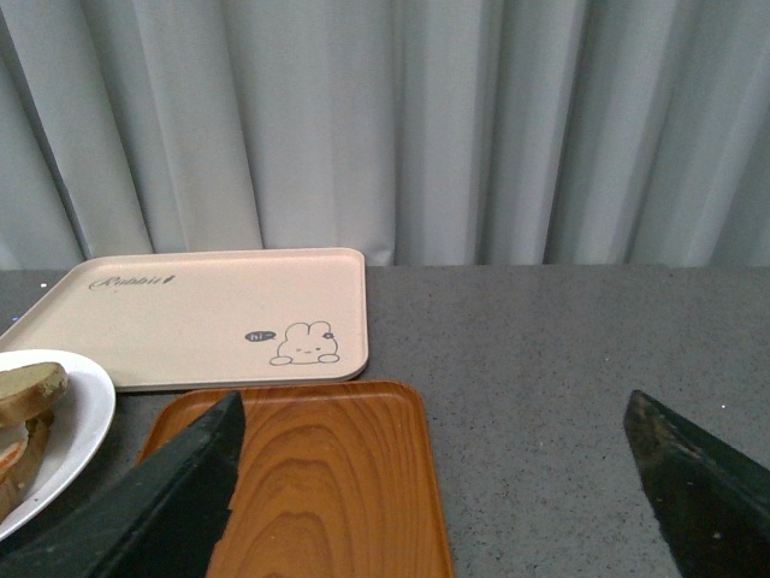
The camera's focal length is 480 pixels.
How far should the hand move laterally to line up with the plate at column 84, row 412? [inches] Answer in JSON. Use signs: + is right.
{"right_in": -10.2}
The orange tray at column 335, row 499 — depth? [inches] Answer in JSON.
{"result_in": 13.4}
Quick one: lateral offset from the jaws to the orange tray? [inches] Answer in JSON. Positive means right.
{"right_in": -1.8}
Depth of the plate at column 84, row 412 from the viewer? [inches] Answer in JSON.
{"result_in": 15.6}
